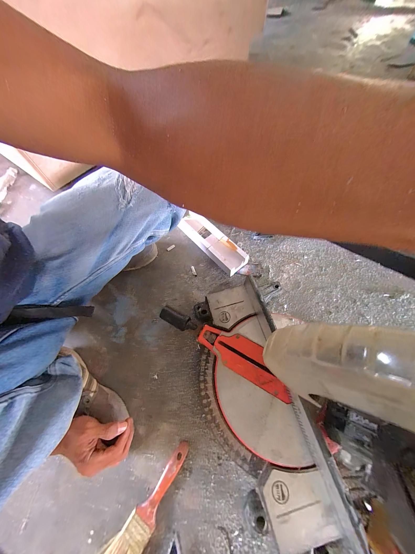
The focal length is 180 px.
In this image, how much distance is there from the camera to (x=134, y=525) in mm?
332

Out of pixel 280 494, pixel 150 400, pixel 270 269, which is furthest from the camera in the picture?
pixel 270 269

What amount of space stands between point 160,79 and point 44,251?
1.028 feet

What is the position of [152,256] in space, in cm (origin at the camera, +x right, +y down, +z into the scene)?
(-17.4, -6.6, 57.8)

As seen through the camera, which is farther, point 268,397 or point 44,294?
point 268,397

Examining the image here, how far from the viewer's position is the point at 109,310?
52.8 centimetres

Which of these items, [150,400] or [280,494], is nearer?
[280,494]

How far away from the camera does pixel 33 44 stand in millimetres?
100

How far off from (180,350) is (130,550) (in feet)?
1.092

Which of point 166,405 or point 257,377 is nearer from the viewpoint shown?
point 257,377

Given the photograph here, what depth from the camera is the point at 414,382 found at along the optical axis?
0.081m

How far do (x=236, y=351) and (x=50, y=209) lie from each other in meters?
0.431

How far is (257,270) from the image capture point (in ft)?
1.819

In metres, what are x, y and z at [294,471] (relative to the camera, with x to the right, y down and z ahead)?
(0.149, 0.331, 0.313)

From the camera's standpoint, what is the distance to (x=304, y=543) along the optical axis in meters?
0.276

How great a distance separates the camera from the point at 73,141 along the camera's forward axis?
120mm

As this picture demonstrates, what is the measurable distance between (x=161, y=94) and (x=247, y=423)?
46.3cm

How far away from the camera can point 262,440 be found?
0.331 meters

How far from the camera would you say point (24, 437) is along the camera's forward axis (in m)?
0.219

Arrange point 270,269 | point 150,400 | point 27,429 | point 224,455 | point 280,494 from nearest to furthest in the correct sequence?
point 27,429 < point 280,494 < point 224,455 < point 150,400 < point 270,269

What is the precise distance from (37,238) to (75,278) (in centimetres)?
8.6

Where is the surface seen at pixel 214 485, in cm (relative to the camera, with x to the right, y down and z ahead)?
(1.5, 41.4, 36.4)

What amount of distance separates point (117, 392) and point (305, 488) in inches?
16.13
